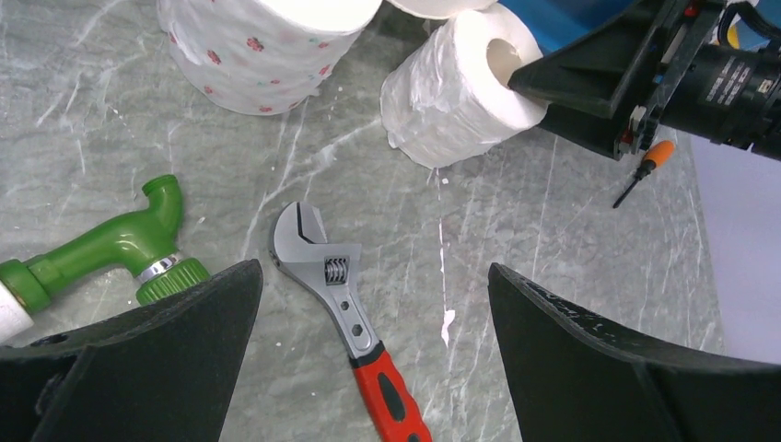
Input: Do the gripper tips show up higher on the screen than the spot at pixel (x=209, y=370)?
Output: Yes.
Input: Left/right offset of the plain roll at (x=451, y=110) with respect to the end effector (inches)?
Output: It's 2 inches right.
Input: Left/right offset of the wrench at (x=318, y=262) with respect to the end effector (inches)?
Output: It's 2 inches left.
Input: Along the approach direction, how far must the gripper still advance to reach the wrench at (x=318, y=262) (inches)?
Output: 3 inches forward.
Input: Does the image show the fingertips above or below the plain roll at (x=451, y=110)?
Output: In the image, the fingertips are below the plain roll at (x=451, y=110).
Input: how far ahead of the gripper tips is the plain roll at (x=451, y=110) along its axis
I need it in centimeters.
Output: Roughly 17 centimeters ahead of the tips.
